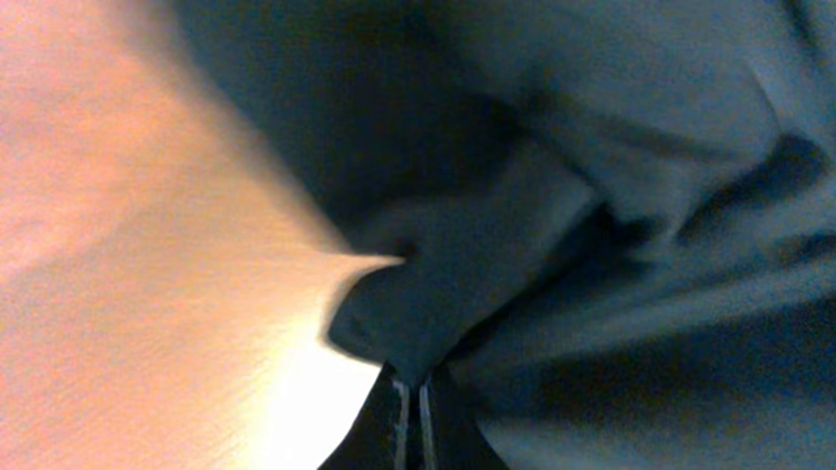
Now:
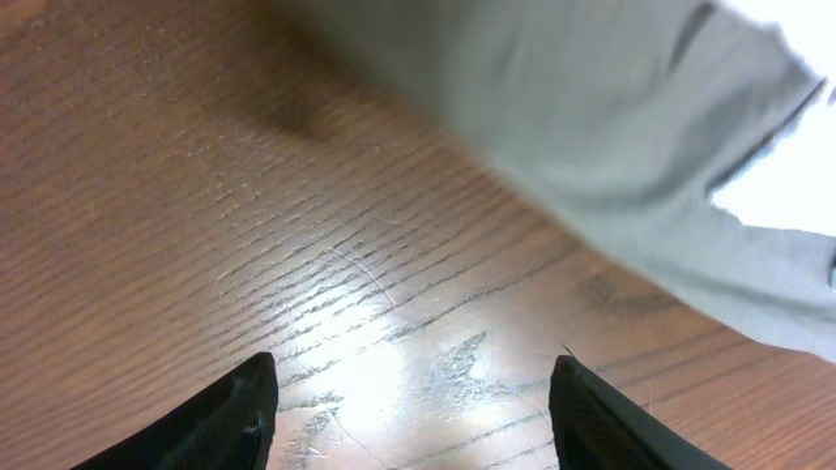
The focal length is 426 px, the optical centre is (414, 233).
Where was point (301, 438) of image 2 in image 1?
out of view
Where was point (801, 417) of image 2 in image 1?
out of view
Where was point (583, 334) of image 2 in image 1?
out of view
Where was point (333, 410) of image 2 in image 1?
out of view
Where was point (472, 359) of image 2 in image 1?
out of view
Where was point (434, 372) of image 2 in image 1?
out of view
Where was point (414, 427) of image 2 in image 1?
out of view
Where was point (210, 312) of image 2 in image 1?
out of view
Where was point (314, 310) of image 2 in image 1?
out of view
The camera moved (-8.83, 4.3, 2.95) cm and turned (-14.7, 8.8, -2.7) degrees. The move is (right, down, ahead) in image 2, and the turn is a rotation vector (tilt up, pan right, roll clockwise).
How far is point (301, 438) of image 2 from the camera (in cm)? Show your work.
Same point in image 1: out of view, so can't triangulate
Depth ≈ 19.7 cm
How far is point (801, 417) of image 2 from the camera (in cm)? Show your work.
Same point in image 1: out of view, so can't triangulate
Depth ≈ 22.6 cm
